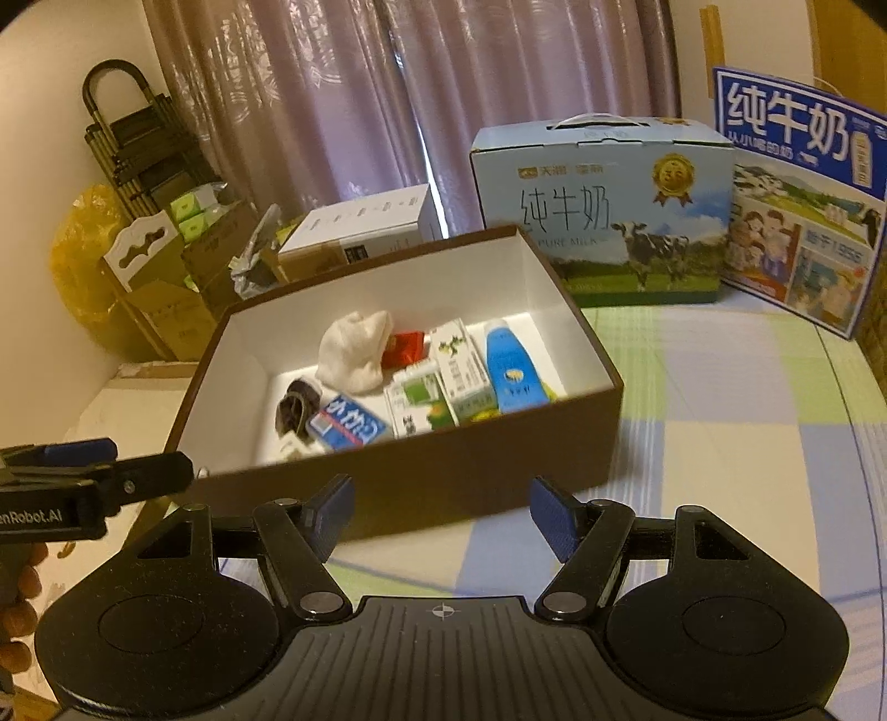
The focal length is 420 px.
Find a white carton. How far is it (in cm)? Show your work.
Position in the image: (463, 371)
Edge pixels: (441, 377), (482, 362)
Apparent span = sqrt((482 - 441)^2 + (377 - 362)^2) = 44 px
True span: about 4.1 cm
Distance from the camera = focal length * true span / apparent span = 420 * 4.1 / 44 = 39.1 cm
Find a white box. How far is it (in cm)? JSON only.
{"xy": [380, 223], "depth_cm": 44.7}
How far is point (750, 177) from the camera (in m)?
0.329
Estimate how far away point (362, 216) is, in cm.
47.9
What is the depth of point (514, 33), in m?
0.930
